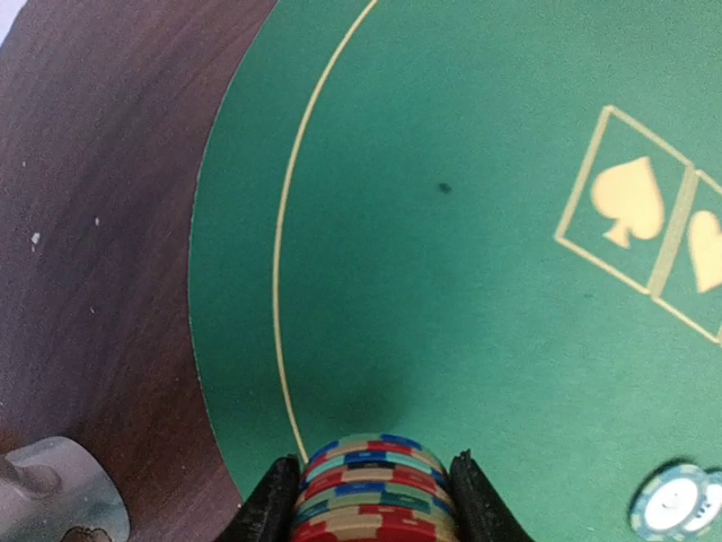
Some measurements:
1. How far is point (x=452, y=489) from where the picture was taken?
8.0 centimeters.
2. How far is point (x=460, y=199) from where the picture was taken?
11.8 centimeters.
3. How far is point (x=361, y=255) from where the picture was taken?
12.3 centimeters.
